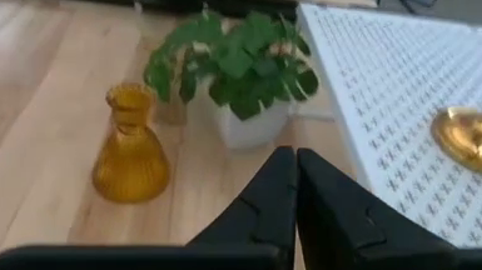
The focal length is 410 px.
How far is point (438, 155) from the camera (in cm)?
24.8
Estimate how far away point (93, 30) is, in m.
0.579
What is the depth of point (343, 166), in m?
0.430
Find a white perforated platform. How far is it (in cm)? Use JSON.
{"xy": [408, 66], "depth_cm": 34.0}
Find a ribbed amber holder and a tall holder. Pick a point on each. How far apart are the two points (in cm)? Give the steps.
Ribbed amber holder: pixel (133, 169), depth: about 34.9 cm
Tall holder: pixel (477, 136), depth: about 25.1 cm
Offset in the image plane: about 24.5 cm
Depth offset = 34.9 - 25.1 = 9.8 cm
Straight-line distance = sqrt(offset in the image plane^2 + depth offset^2) = sqrt(24.5^2 + 9.8^2) = 26.4 cm
